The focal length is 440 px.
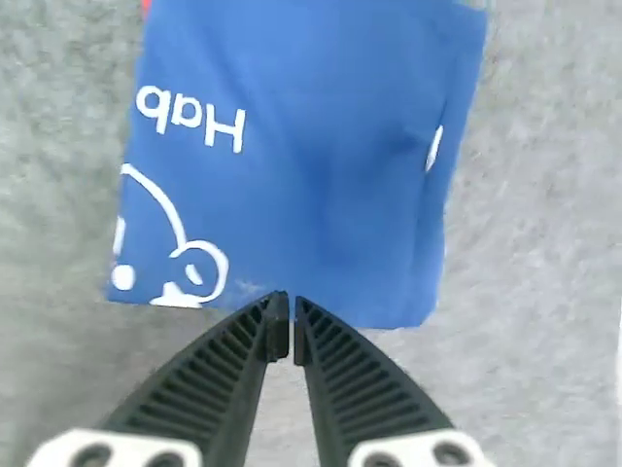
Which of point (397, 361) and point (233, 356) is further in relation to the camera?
point (397, 361)

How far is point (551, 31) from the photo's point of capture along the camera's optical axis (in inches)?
12.97

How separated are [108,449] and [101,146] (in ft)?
0.733

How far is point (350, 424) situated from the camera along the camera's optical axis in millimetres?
84

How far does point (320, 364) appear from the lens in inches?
4.01

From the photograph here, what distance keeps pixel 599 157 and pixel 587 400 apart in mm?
211

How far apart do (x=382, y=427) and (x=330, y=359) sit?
0.94 inches

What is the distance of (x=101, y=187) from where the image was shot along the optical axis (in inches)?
10.16

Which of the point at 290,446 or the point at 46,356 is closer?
the point at 46,356

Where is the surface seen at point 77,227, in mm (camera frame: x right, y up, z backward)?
(-142, 4, -257)

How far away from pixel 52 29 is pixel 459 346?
341 millimetres

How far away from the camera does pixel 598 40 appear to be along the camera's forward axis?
34.1 centimetres

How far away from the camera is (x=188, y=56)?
7.94 inches

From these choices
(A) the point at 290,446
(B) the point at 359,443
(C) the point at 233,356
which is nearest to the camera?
(B) the point at 359,443

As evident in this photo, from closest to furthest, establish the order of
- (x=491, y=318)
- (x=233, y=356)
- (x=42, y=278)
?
(x=233, y=356) < (x=42, y=278) < (x=491, y=318)

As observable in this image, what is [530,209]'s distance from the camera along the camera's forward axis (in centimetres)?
34.6

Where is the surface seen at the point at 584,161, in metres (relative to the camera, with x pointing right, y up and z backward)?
(0.212, 0.059, -0.353)

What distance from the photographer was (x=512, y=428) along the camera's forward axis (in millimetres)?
367

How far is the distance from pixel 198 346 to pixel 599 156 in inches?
14.53

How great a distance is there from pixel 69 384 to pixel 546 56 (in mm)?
398

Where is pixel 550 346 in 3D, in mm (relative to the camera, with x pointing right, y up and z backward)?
(192, -94, -368)

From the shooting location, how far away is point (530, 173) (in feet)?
1.119
